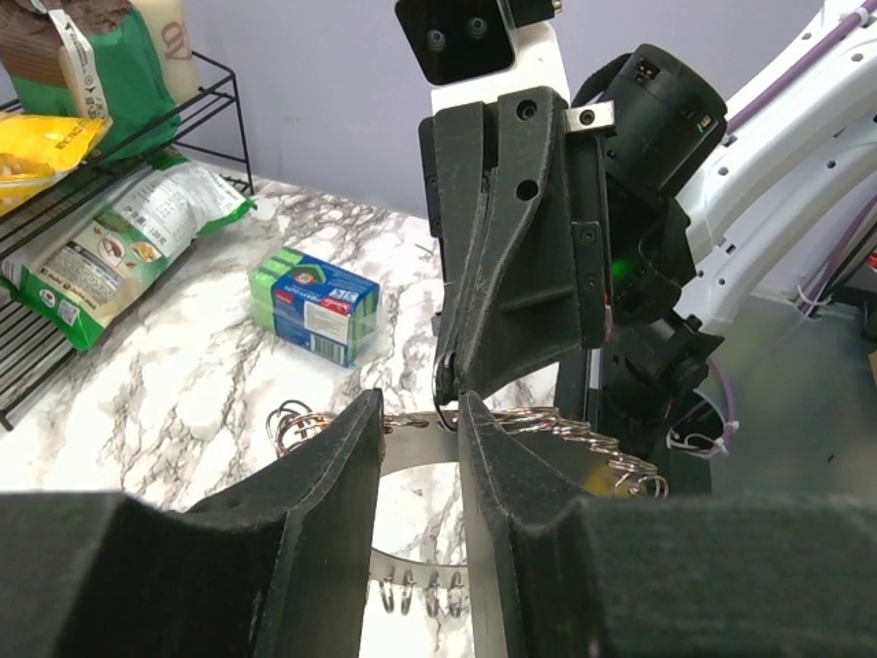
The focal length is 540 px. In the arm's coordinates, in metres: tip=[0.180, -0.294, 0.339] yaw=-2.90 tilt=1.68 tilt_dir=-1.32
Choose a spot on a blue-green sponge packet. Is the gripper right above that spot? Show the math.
Blue-green sponge packet: pixel (321, 307)
Spot straight below the gripper: below the picture
Error right in the picture ≈ -0.086 m
Error up in the picture ≈ 0.302 m
Picture right, in the arm's axes = (cos(yaw), sin(yaw)) = (cos(-2.90), sin(-2.90)) = (-0.971, -0.239)
Picture up, in the arm's axes = (-sin(yaw), cos(yaw)) = (0.239, -0.971)
Move = error right · picture right + error up · picture up = -0.086 · (-0.971, -0.239) + 0.302 · (0.239, -0.971) = (0.156, -0.273) m
Goal = tip + move = (0.180, -0.294) + (0.156, -0.273) = (0.336, -0.567) m
Length of the move = √(0.156² + (-0.273)²) = 0.314 m
Lined up (within 0.02 m)? 0.314 ≥ 0.02, so no
